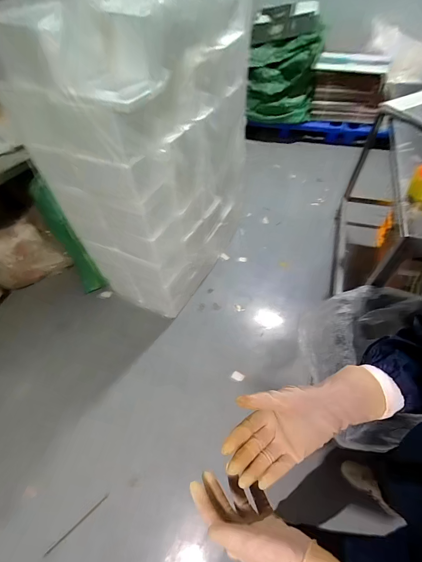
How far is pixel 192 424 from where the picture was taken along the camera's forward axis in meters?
1.138

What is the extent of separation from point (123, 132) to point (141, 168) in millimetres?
129

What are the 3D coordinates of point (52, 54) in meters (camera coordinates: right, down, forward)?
(-0.381, -0.527, 0.716)

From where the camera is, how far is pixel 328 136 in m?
2.251

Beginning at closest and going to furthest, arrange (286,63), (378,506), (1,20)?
(1,20), (378,506), (286,63)

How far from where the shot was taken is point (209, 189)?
1.276 meters

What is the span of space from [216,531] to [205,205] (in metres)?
1.214

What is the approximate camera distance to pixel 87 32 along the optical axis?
774 mm

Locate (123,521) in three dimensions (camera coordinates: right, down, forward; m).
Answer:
(-0.364, 1.015, 0.963)

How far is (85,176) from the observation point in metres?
0.941

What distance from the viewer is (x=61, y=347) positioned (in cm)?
158.6

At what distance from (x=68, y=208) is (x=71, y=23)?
582mm

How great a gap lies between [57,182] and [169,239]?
1.525 ft

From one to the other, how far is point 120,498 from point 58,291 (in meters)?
1.143

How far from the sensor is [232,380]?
124.0cm

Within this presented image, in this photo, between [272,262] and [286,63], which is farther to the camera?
[286,63]

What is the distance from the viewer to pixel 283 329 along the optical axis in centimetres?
142.0

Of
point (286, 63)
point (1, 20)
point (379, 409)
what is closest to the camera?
point (379, 409)

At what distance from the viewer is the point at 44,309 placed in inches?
61.59

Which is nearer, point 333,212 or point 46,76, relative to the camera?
point 46,76

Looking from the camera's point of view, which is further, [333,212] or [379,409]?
[333,212]

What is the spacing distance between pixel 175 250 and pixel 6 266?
0.929m

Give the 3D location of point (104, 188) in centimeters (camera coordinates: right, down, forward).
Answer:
(-36.2, -29.7, 95.0)
